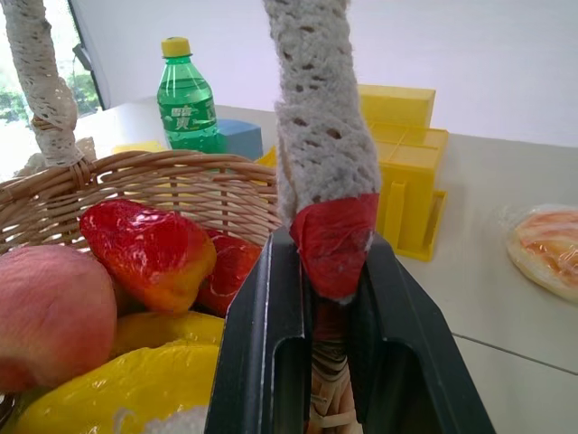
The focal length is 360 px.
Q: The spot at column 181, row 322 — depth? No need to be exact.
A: roughly 0.19 m
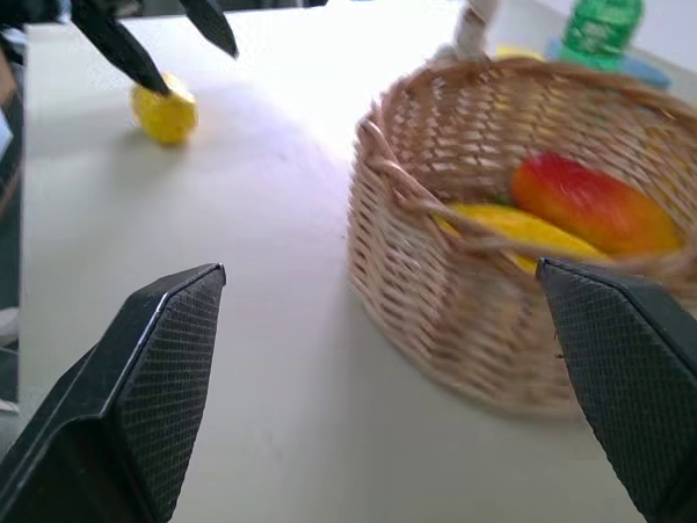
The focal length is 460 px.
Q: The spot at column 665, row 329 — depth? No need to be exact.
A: roughly 0.07 m
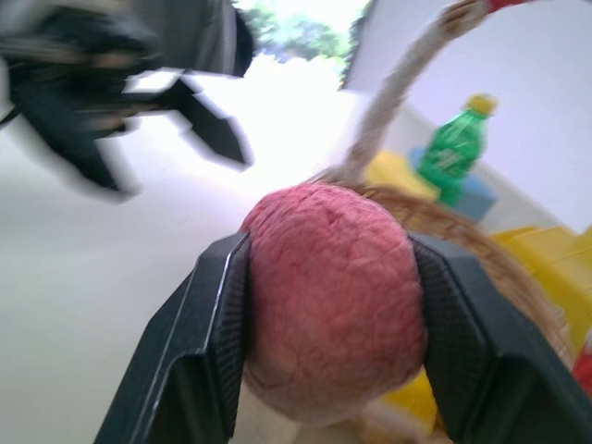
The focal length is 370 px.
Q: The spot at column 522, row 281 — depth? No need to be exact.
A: roughly 0.25 m
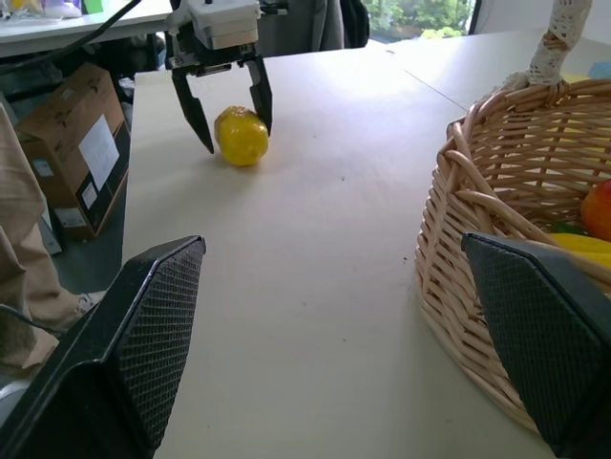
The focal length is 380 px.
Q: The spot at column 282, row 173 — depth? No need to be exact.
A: roughly 0.36 m
